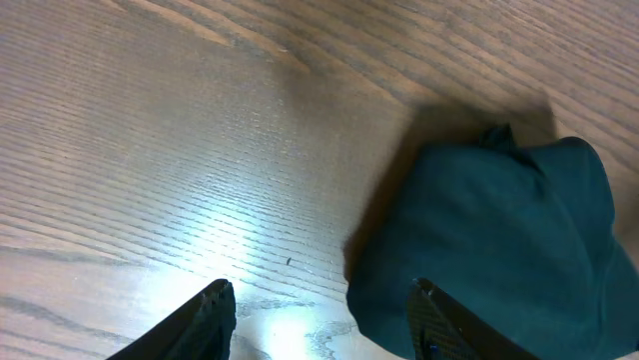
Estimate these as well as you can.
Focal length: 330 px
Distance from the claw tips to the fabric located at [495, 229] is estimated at 17.0 cm.
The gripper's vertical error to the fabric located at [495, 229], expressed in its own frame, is 5.3 cm down.
